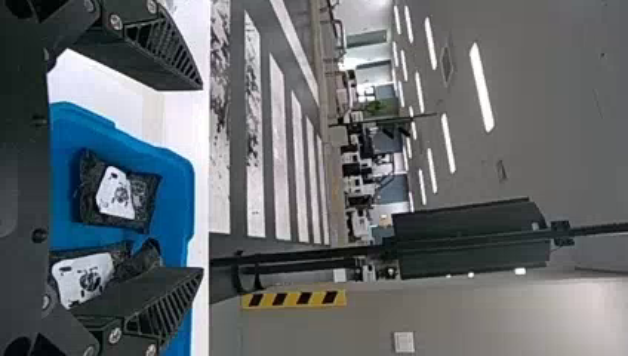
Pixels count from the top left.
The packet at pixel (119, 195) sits 1.3 ft from the camera.
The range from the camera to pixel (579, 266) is 8.8 ft.
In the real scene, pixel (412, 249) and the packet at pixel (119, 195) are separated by 4.6 ft, point to point.
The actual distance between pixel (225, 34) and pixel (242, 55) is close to 1.0 ft.
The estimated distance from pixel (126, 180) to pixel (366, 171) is 28.2 ft.
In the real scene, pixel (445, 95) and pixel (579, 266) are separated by 15.2 ft, point to point.
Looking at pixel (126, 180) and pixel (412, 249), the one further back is pixel (412, 249).
